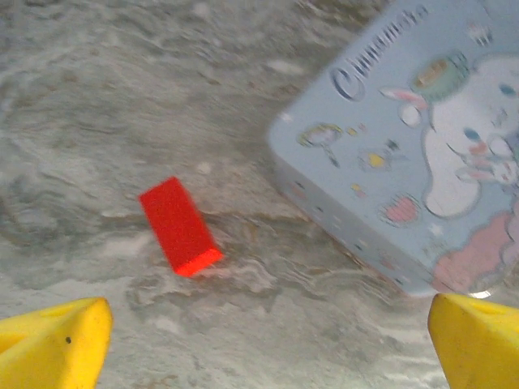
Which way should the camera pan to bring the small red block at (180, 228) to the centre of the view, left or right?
left
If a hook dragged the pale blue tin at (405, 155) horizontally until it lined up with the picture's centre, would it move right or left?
left
